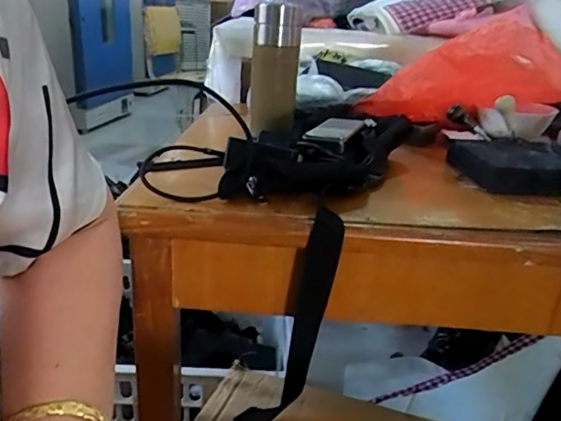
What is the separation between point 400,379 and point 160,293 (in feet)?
2.150

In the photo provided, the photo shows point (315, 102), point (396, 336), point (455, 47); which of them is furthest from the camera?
point (396, 336)

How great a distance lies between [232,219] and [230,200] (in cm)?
3.9

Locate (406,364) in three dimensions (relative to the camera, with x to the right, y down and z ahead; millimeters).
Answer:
(251, 307, 1032)

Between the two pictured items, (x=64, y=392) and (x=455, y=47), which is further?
(x=455, y=47)

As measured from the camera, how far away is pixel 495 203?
1.779ft

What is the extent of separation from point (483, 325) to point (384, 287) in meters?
0.114

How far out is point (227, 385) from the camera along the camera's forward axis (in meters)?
0.690

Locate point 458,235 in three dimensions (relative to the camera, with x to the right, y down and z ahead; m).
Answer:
(0.166, 0.023, 0.482)

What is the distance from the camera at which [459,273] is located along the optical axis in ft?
1.628

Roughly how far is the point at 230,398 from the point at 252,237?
0.280 m

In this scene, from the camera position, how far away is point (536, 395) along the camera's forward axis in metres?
0.908

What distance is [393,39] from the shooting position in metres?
1.013

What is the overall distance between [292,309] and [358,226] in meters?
0.117

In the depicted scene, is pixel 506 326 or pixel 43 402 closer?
pixel 43 402

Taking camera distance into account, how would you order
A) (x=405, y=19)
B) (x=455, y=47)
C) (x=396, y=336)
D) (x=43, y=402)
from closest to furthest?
(x=43, y=402) → (x=455, y=47) → (x=405, y=19) → (x=396, y=336)

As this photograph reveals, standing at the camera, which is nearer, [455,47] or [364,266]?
[364,266]

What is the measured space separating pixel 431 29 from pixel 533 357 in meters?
0.658

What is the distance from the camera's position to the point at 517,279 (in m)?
0.495

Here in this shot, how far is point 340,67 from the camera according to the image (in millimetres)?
952

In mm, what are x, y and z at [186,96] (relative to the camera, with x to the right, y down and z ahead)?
(-432, -522, 2359)

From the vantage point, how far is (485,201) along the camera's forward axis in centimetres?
55.2

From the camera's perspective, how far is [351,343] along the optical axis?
47.18 inches
